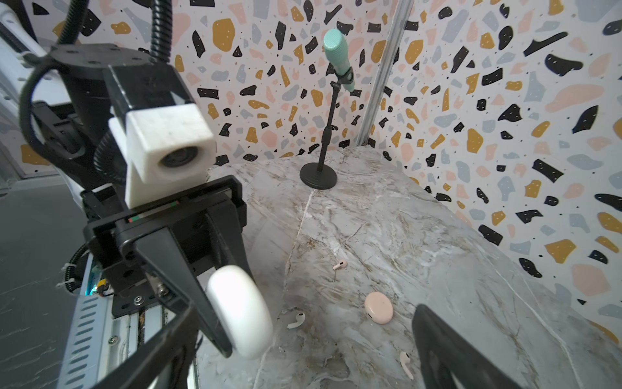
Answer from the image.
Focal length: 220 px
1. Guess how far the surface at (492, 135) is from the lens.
560 mm
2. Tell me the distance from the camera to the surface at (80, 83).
142 mm
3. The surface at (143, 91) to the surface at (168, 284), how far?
96 mm
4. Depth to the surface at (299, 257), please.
453 mm
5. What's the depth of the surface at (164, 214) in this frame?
144 mm
